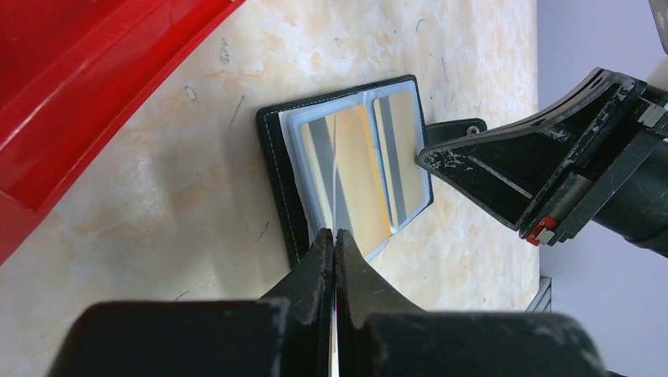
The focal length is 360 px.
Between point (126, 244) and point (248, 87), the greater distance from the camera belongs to point (248, 87).
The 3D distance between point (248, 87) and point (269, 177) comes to 4.3 cm.
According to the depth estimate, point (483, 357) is 3.0 cm from the camera.
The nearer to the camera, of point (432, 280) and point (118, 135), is point (118, 135).
